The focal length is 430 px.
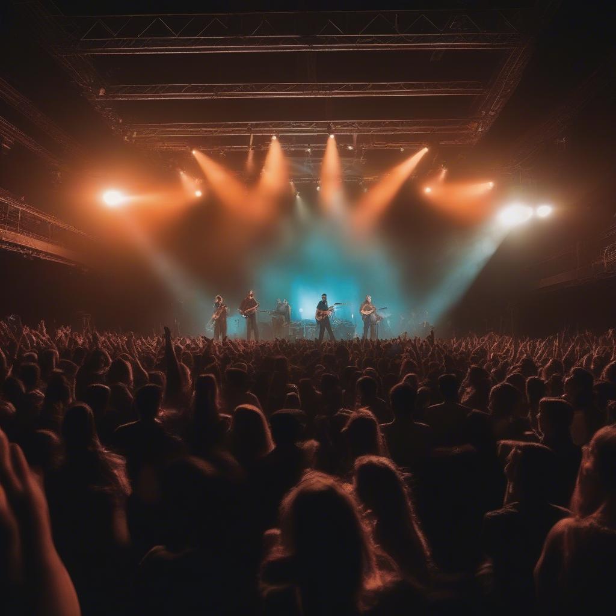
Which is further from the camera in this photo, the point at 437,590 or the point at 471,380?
the point at 471,380

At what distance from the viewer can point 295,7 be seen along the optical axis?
32.4ft

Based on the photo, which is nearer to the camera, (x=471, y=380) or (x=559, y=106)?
(x=471, y=380)

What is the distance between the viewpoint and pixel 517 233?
20.7 metres

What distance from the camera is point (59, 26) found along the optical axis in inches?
393

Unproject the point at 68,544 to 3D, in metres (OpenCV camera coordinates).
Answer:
(-1.04, 1.03, 1.86)

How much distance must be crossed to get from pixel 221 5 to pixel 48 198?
1166 cm

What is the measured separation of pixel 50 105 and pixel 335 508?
58.5 feet

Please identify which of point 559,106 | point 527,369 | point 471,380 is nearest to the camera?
point 471,380

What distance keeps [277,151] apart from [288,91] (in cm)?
514

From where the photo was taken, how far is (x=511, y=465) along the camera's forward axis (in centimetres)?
192

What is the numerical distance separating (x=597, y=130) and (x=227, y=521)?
1743 centimetres

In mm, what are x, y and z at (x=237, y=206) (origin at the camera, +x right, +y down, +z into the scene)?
(-3985, -5714, 24031)

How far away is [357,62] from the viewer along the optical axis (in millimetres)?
12570

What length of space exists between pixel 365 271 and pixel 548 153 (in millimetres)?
13361

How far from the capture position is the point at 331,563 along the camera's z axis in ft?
3.59

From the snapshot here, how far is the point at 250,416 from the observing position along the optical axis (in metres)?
2.57

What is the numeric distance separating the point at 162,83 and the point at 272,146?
483 cm

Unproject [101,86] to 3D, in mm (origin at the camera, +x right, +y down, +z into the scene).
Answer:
(-6203, -6637, 12797)

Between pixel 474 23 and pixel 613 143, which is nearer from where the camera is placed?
pixel 474 23

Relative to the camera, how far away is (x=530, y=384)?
12.8ft

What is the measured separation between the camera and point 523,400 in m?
4.38

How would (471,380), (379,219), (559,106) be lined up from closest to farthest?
1. (471,380)
2. (559,106)
3. (379,219)
